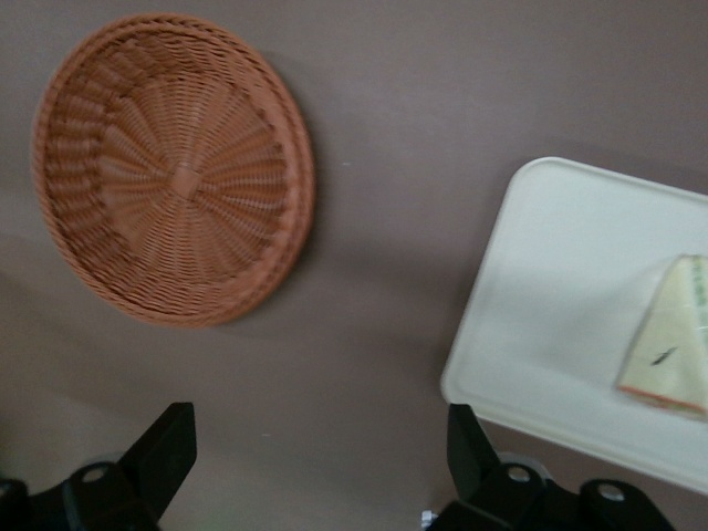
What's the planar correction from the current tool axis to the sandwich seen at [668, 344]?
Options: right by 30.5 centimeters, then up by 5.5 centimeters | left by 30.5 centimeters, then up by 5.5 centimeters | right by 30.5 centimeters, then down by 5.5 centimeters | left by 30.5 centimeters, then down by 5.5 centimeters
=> right by 30.5 centimeters, then down by 5.5 centimeters
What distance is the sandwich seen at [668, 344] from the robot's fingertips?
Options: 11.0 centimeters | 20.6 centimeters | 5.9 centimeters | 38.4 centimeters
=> 38.4 centimeters
